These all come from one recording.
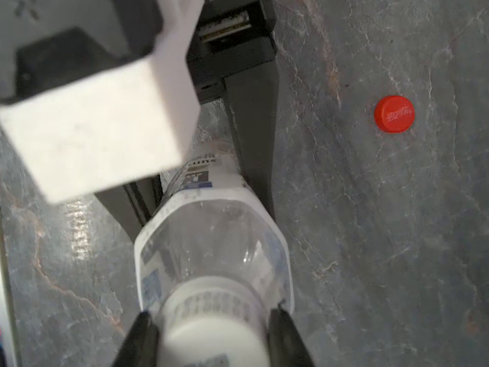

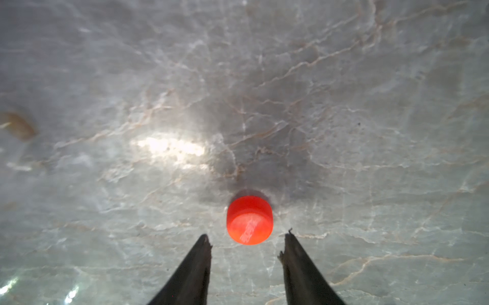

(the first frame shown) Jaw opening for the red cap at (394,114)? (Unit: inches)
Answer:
1.3 inches
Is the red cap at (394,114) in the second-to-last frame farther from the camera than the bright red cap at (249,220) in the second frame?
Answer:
yep
